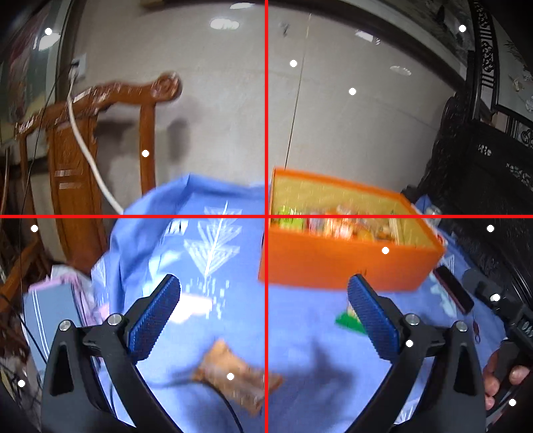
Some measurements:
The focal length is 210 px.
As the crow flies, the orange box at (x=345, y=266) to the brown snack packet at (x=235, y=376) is 0.213 metres.
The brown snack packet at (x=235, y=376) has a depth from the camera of 0.173 metres.
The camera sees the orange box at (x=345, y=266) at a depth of 0.281 metres.
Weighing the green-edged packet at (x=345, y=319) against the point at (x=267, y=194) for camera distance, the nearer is the green-edged packet at (x=345, y=319).
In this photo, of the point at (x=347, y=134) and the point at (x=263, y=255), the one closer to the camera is the point at (x=263, y=255).
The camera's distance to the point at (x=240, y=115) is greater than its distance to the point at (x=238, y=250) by 0.080 metres.
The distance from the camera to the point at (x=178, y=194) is 0.439 metres.
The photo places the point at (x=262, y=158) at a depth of 0.526 metres.
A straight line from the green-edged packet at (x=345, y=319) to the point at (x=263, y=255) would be 0.159 metres long.
